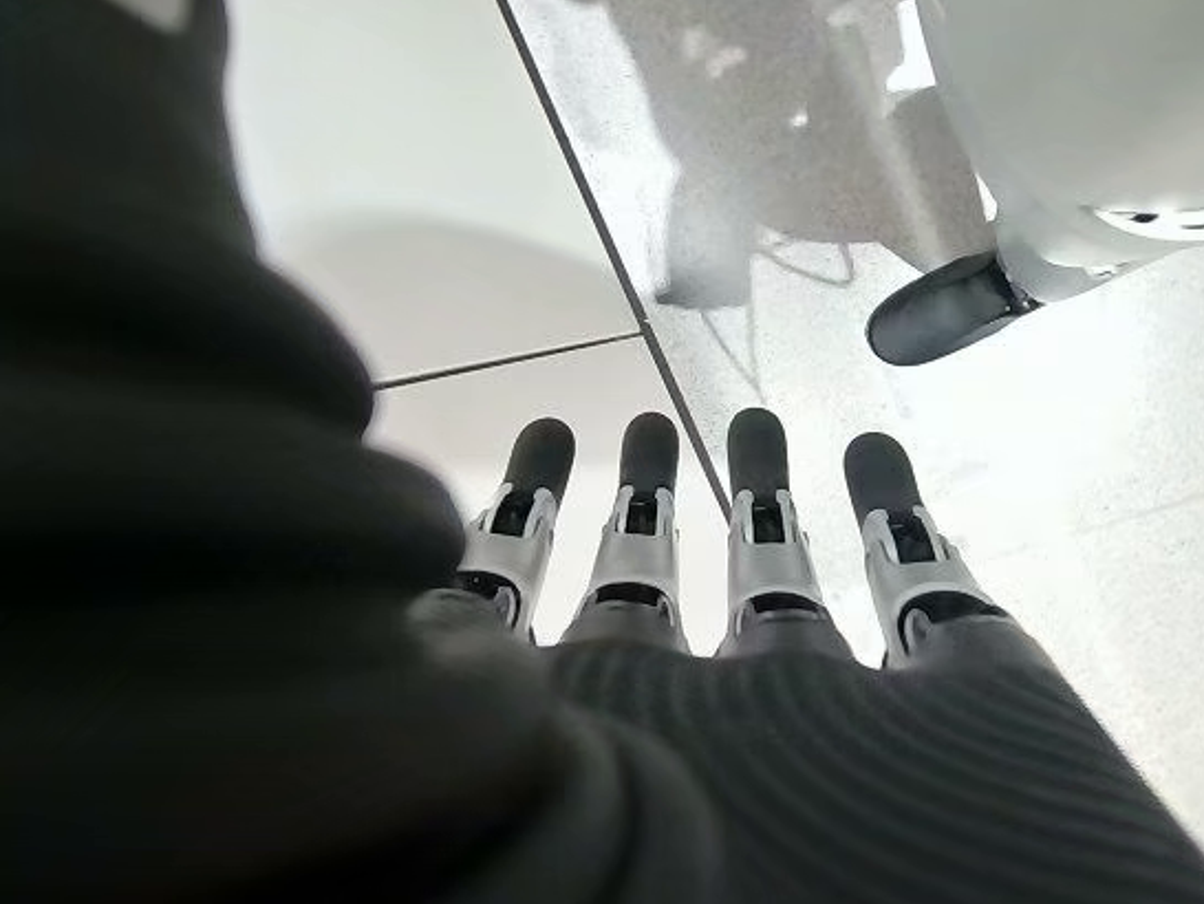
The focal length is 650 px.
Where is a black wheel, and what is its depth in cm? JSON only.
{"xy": [958, 303], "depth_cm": 49.5}
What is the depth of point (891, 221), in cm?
53.7
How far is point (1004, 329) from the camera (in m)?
0.533
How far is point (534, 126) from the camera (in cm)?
48.1
